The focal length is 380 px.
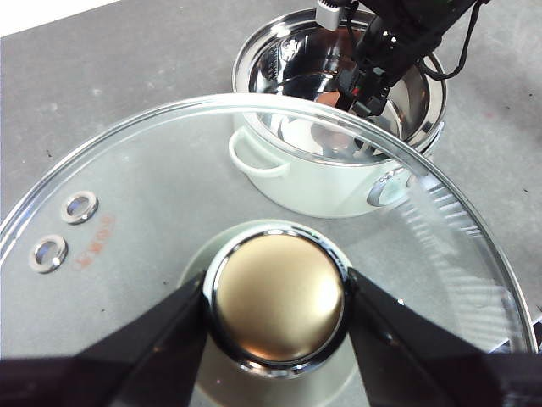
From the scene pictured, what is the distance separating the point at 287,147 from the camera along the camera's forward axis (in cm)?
37.8

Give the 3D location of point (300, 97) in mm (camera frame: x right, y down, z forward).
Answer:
(32, -148, 534)

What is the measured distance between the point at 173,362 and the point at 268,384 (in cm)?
3.6

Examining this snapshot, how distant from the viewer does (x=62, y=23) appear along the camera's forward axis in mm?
681

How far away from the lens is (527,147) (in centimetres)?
55.4

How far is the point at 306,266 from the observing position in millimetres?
111

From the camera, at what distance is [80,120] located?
0.575 metres

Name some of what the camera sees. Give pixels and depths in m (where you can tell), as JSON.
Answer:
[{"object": "pot", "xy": [323, 190], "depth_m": 0.412}, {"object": "glass lid", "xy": [152, 195]}]

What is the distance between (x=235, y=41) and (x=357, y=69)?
345 millimetres

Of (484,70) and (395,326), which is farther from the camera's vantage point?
(484,70)

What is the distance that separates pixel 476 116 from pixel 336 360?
0.568 metres

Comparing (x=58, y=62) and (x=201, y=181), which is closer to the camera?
(x=201, y=181)

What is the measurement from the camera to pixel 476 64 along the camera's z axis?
634 mm

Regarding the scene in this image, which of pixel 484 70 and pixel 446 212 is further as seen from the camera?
pixel 484 70

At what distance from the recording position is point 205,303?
112mm

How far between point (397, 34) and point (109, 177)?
0.373m

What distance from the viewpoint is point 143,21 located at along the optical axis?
687 millimetres

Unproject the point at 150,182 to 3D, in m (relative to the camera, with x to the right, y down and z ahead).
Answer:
(-0.166, -0.028, 0.503)
